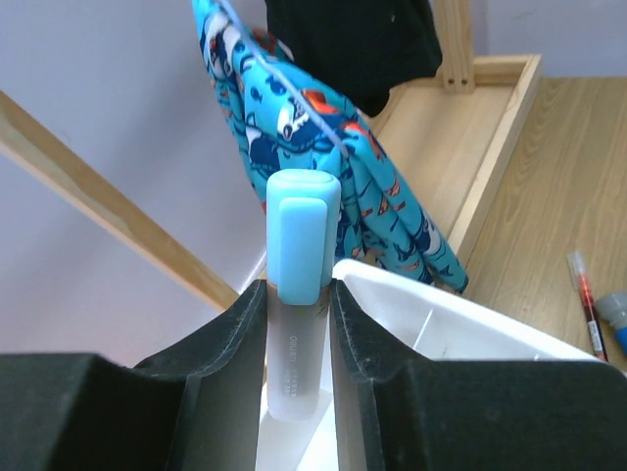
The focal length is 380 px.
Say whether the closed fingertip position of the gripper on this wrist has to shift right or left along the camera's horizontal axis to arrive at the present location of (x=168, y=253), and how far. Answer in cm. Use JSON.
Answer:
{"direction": "left", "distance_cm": 8.9}

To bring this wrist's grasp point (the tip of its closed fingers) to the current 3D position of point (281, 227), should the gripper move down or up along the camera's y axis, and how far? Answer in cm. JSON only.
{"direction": "up", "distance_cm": 2.3}

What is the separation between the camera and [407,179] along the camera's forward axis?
592mm

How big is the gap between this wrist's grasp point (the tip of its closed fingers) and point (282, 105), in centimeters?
13.7

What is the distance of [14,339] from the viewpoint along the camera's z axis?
15.33 inches

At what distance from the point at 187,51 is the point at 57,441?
0.513 m

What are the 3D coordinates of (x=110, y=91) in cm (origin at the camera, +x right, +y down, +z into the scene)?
(-22.1, -15.9, 40.7)

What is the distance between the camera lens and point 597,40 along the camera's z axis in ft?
1.862

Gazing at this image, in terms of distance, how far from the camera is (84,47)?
379 mm

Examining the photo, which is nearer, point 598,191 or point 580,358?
point 580,358

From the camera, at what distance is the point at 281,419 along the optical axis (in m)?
0.157

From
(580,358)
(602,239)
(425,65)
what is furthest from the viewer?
(602,239)

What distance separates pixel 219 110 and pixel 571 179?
47.0 centimetres

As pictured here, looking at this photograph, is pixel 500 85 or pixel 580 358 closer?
pixel 580 358

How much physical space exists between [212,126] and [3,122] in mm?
362

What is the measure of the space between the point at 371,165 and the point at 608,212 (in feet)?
1.276

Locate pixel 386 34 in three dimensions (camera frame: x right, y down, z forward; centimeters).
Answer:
(4.9, -14.2, 26.4)

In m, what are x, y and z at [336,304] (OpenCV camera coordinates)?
(0.006, 0.019, 0.115)

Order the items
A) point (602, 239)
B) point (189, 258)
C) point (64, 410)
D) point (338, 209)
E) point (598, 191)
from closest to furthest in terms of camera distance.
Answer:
1. point (64, 410)
2. point (338, 209)
3. point (189, 258)
4. point (602, 239)
5. point (598, 191)

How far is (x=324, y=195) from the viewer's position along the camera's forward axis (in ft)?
0.389

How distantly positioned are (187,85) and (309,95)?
0.297 meters

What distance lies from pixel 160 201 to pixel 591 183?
1.775 feet

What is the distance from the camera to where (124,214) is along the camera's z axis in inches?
8.53

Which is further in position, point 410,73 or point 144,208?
point 144,208

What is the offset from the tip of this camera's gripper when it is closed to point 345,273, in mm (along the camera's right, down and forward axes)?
(24, 1, 77)

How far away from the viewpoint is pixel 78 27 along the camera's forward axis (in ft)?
1.220

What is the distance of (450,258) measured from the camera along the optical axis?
0.340 m
